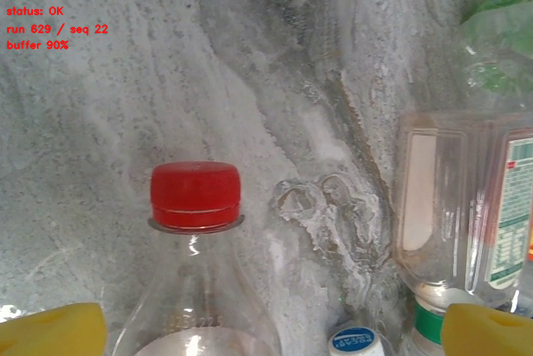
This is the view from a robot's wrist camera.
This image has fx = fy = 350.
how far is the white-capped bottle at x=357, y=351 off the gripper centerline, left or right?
right: 4.7 centimeters
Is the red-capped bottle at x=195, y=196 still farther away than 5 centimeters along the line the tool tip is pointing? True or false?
false
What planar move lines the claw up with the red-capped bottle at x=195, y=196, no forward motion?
left: 2.3 centimeters / up: 2.5 centimeters
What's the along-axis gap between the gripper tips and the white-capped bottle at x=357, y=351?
6.2 centimeters
